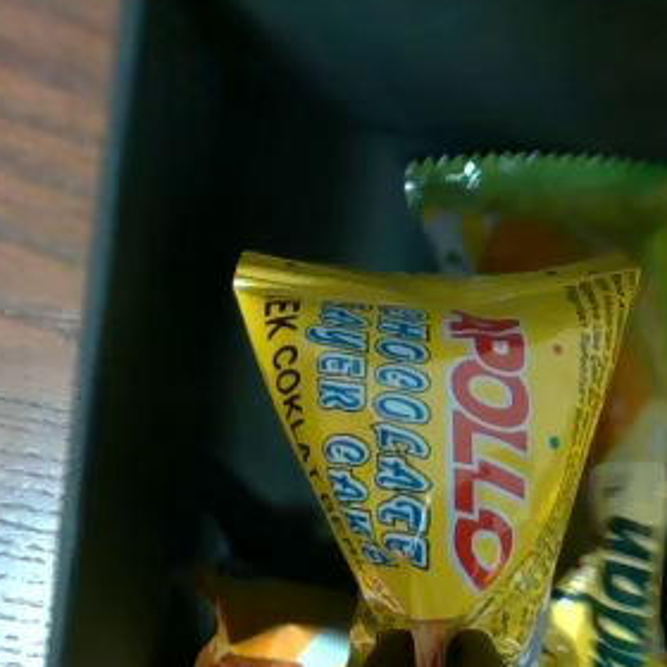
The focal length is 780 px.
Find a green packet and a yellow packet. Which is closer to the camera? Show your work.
Green packet: at (522, 213), depth ≈ 15.1 cm
Yellow packet: at (437, 372), depth ≈ 9.1 cm
Compare the depths: 9.1 < 15.1
Answer: yellow packet
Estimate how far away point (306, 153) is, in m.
0.16
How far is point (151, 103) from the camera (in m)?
0.09
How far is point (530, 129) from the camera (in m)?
0.14
